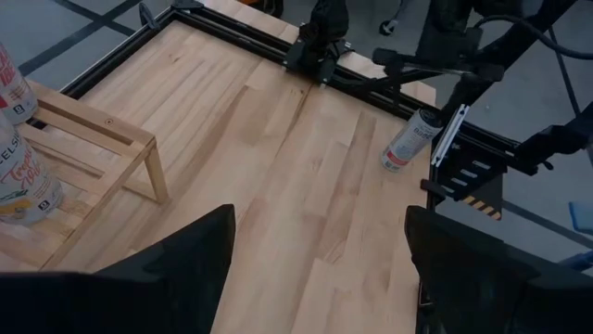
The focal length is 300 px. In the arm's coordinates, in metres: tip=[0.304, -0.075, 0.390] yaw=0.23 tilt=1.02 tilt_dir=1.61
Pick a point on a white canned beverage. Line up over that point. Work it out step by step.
White canned beverage: pixel (17, 96)
Where the gripper would land: below the picture
Gap right in the picture ≈ -0.266 m
Gap up in the picture ≈ 0.204 m
Picture right, in the arm's axes = (cos(yaw), sin(yaw)) = (cos(0.23), sin(0.23)) = (0.974, 0.228)
Picture up, in the arm's axes = (-sin(yaw), cos(yaw)) = (-0.228, 0.974)
Move = gap right × picture right + gap up × picture up = -0.266 × (0.974, 0.228) + 0.204 × (-0.228, 0.974) = (-0.306, 0.138) m
Target = tip + move = (0.304, -0.075) + (-0.306, 0.138) = (-0.002, 0.063) m
Distance to move = √((-0.306)² + 0.138²) = 0.336 m
Lined up before moving (within 0.02 m)? 0.336 ≥ 0.02, so no
